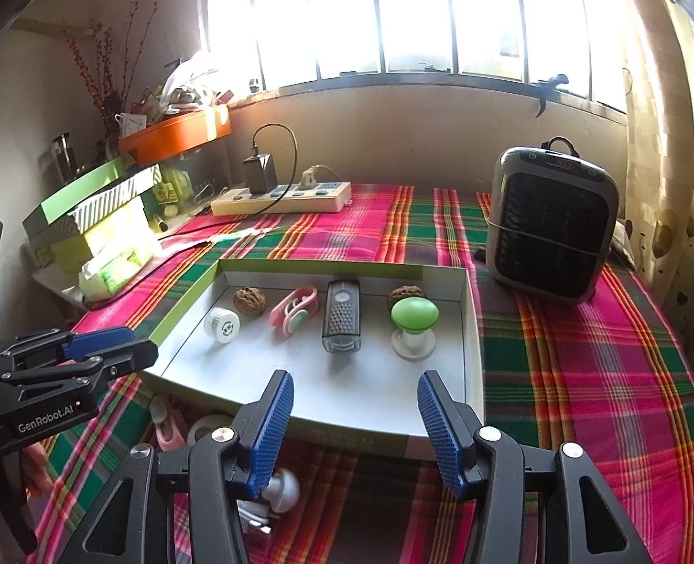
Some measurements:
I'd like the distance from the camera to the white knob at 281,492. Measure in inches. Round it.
5 in.

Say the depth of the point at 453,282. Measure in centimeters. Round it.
23 cm.

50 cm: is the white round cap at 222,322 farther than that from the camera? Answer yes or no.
No.

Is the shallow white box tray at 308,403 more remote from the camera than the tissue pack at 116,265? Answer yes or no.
No.

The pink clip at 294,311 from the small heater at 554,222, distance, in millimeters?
224 mm.

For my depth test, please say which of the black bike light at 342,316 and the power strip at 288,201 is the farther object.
The power strip.

